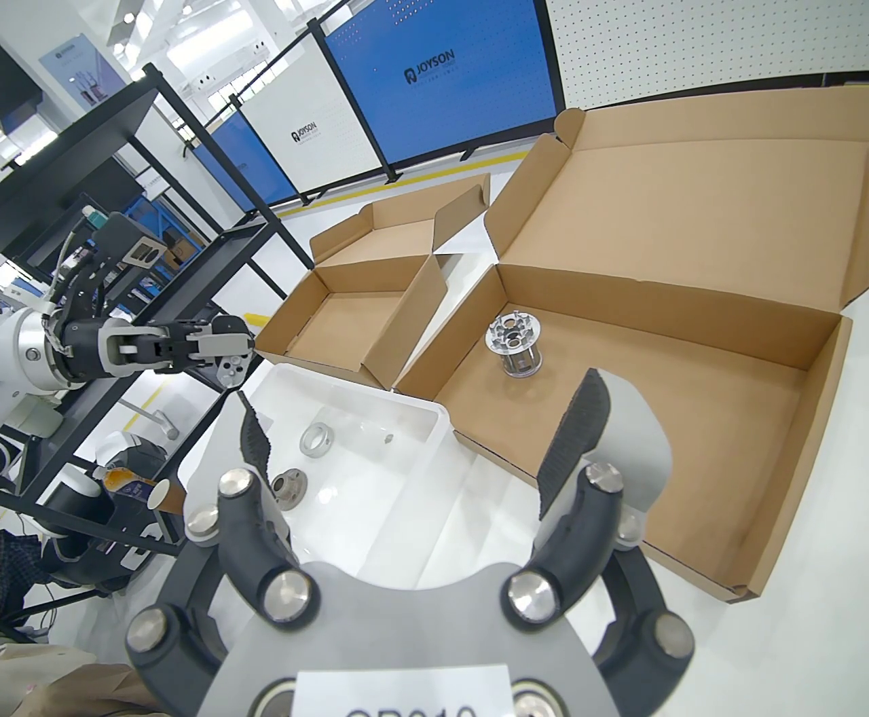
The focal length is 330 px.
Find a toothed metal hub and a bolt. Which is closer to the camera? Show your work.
Toothed metal hub: at (511, 337), depth: about 33.2 cm
Bolt: at (146, 631), depth: about 5.6 cm
Compare the depths: 5.6 < 33.2
Closer to the camera: bolt
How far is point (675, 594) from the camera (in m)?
0.209
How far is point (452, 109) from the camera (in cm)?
175.1
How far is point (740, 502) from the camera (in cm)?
21.8
